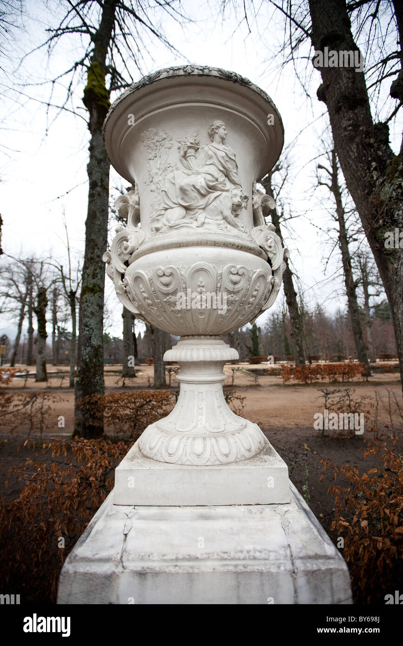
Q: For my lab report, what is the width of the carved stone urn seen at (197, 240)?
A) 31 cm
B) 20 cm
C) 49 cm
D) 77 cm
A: C)
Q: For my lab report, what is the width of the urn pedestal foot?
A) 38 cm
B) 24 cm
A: A)
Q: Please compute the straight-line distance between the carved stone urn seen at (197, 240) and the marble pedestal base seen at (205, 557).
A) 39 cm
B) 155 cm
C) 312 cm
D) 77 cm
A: D)
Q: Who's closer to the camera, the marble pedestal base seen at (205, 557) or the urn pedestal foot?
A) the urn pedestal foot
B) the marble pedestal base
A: B)
